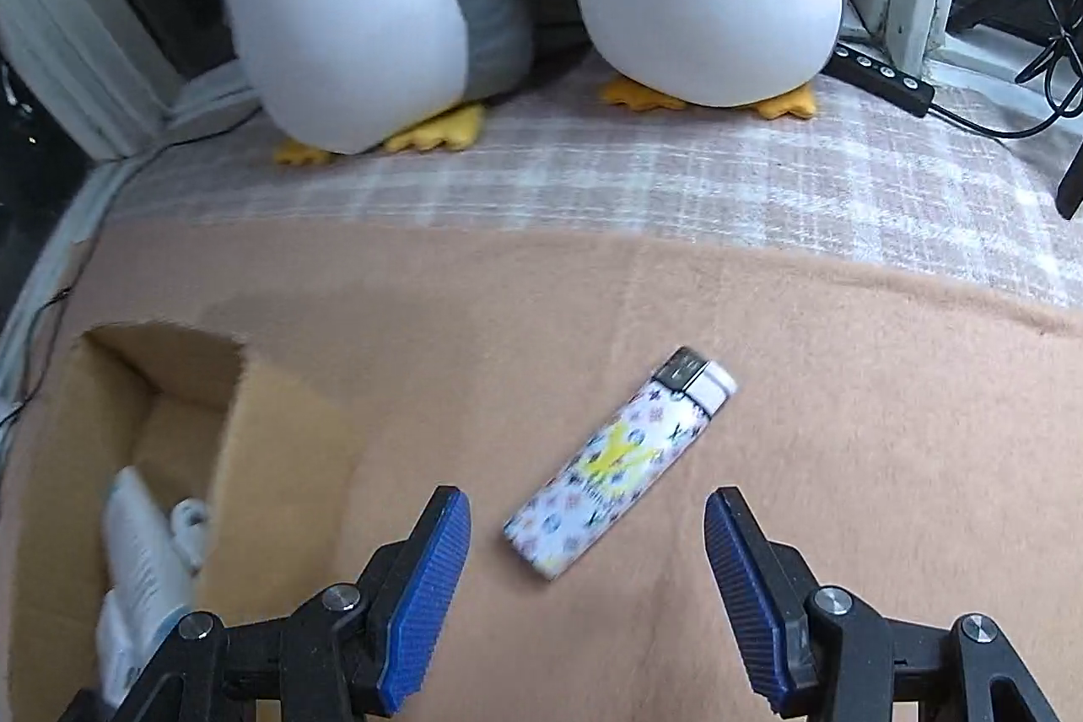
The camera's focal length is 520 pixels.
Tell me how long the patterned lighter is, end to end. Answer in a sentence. That's around 83 mm.
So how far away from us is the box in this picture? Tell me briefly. About 203 mm from the camera.
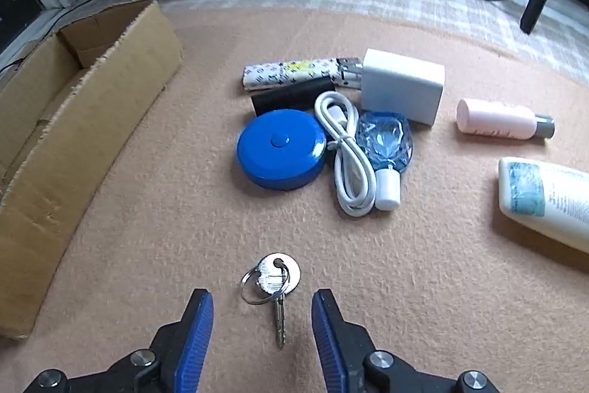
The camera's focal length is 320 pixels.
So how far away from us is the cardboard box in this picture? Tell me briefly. About 144 mm from the camera.
